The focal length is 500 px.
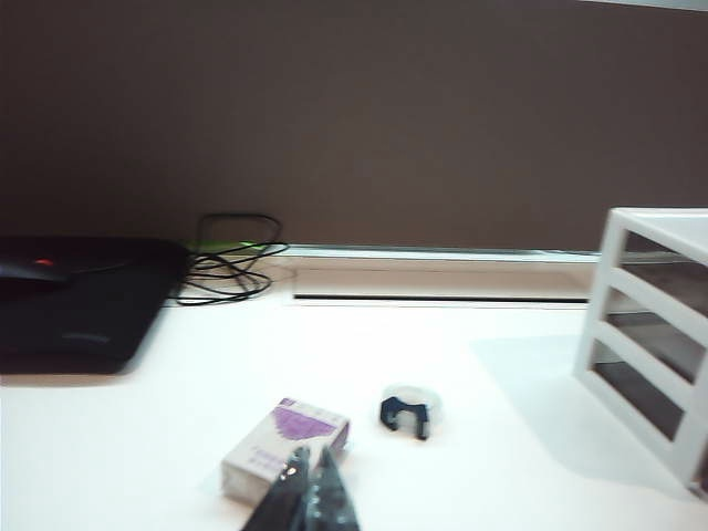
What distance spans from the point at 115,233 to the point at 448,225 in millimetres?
446

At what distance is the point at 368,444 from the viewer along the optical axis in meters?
0.362

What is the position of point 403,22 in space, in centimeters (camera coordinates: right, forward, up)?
(4.6, 58.0, 28.1)

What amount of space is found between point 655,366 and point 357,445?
22.3 centimetres

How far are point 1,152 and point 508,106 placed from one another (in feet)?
2.050

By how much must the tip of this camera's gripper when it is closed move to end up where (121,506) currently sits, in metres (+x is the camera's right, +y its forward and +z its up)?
(-0.136, 0.207, -0.105)

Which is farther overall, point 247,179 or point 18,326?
point 247,179

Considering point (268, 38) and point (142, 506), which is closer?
point (142, 506)

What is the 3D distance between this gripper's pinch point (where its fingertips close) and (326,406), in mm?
314

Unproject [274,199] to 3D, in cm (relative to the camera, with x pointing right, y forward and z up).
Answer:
(-11.6, 66.0, 8.9)

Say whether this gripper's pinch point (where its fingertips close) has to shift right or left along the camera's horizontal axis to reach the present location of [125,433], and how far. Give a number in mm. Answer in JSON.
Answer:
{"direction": "left", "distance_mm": 160}

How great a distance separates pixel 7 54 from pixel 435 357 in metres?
0.581

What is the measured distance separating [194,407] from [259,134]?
35.9 centimetres

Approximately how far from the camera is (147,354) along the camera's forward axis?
0.454 m

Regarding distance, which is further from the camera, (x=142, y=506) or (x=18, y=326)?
(x=18, y=326)

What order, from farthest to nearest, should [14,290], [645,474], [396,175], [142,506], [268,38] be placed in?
[396,175] → [268,38] → [14,290] → [645,474] → [142,506]

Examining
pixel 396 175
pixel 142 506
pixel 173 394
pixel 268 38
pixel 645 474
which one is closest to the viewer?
pixel 142 506

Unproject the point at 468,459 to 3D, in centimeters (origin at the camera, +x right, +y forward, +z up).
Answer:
(7.4, 35.5, -13.6)

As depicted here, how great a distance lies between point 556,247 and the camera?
0.716 metres

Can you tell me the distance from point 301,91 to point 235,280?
24.2cm

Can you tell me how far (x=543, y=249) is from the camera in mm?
716

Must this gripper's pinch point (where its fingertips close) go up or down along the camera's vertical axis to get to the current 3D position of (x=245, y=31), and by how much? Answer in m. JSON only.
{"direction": "up", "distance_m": 0.305}

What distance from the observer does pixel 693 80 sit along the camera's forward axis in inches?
24.81

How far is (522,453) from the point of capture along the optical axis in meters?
0.364

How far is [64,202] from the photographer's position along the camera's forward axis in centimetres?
64.5

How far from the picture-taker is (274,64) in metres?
0.591

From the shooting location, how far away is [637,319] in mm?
398
